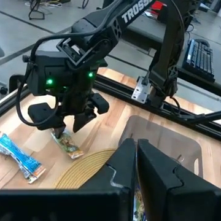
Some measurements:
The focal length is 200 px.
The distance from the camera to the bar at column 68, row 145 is 46 centimetres.
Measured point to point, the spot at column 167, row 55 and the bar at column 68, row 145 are 36 centimetres apart.
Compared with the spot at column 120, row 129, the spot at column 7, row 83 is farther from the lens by 130 centimetres.
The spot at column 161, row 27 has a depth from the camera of 102 centimetres.
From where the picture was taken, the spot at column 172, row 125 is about 67 centimetres away.
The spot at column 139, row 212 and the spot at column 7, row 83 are 187 centimetres apart.
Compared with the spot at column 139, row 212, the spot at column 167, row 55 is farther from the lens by 18 centimetres.
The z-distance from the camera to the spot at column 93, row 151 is 50 centimetres.
